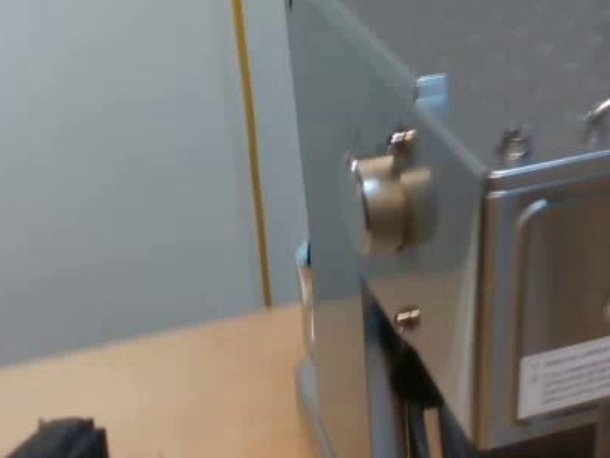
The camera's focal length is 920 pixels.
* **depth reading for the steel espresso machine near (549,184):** 24.9 cm
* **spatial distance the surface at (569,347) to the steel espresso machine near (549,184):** 5.7 cm
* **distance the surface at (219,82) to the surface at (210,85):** 1.1 cm
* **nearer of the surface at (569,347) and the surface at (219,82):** the surface at (569,347)
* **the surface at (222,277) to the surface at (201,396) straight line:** 57.1 cm
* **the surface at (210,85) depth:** 111.0 cm
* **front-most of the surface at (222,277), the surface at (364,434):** the surface at (364,434)
